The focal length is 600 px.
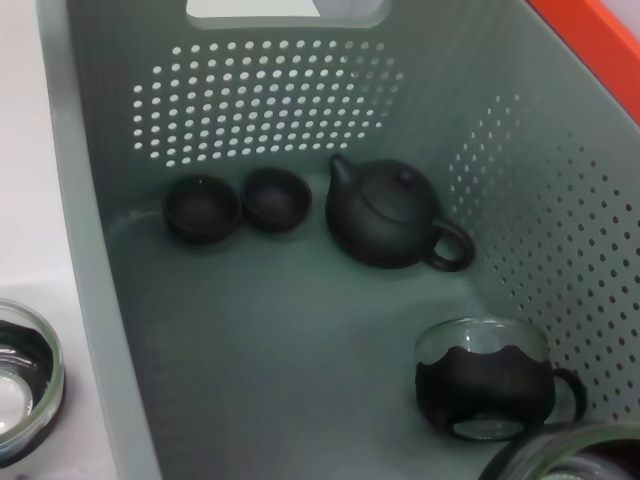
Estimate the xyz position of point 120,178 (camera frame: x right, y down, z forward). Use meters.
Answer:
(-0.123, -0.039, 0.365)

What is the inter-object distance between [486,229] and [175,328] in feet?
0.69

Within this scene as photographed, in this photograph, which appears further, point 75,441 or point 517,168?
point 517,168

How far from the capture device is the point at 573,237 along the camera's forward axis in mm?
341

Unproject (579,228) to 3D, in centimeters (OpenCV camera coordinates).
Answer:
(14.0, -0.8, 33.7)

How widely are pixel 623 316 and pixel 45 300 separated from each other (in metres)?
0.32

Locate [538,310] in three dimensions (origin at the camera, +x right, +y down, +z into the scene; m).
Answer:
(0.130, 0.041, 0.374)

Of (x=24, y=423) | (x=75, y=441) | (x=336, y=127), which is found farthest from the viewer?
(x=336, y=127)

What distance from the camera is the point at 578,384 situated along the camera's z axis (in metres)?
0.35

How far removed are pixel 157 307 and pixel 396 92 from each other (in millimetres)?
204

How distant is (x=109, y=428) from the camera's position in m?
0.17

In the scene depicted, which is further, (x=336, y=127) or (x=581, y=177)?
(x=336, y=127)

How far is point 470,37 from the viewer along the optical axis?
0.36 meters

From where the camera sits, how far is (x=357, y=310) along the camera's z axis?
40.1 centimetres

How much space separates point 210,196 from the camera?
398 millimetres

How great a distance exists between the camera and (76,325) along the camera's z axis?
347 millimetres

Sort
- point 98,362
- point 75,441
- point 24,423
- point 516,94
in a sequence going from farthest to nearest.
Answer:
point 516,94 > point 75,441 > point 24,423 > point 98,362

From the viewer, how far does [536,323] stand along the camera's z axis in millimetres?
377

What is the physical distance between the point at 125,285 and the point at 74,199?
17.0 centimetres

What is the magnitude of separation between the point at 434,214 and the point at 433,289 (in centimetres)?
5.6

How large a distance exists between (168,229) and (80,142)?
0.18 m

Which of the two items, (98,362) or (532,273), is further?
(532,273)

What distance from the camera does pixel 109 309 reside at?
188mm
